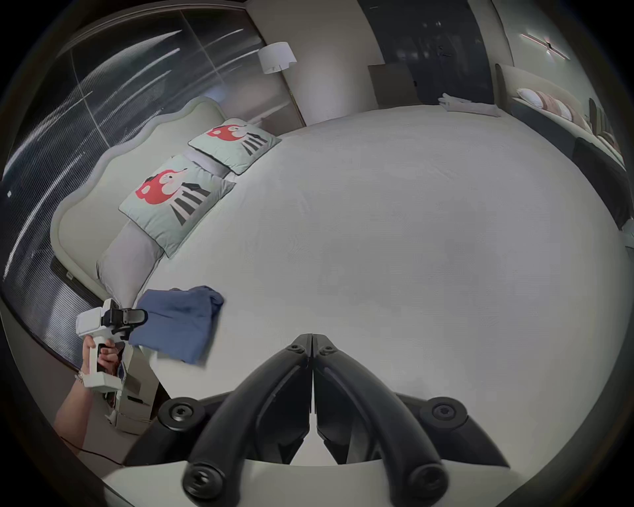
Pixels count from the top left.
Operator: From where the camera stands, is the spot at pixel column 177, row 250 or the spot at pixel column 243, row 309 closer?
Robot: The spot at pixel column 243, row 309.
Operator: Tell me the distance from the viewpoint to the spot at pixel column 444, row 244. In m, please. Round it.
Robot: 0.22 meters.
Operator: Depth to the spot at pixel column 327, row 184, please. In m, please. Round it.
Robot: 0.44 meters.
